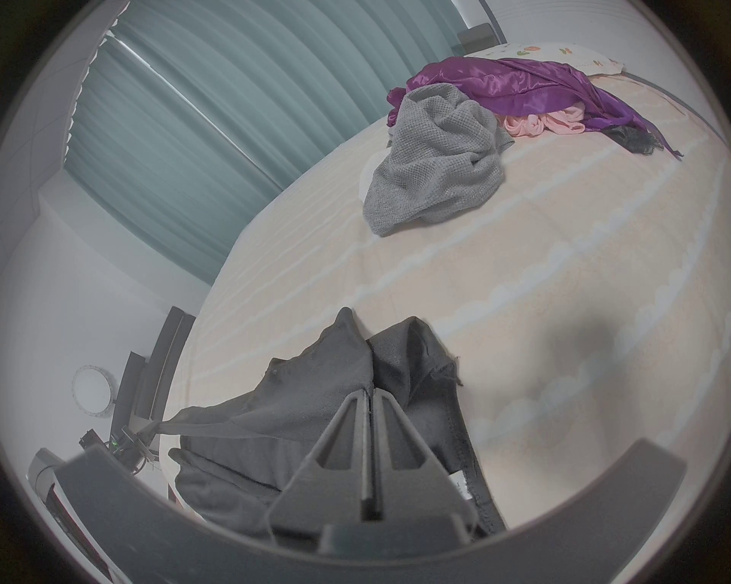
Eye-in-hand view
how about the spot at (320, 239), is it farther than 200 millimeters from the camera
Yes

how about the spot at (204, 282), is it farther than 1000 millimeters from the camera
Yes

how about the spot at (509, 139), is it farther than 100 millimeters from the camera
Yes

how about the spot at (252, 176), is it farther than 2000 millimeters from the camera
No

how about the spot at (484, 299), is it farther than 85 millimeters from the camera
Yes

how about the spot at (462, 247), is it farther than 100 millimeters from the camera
Yes

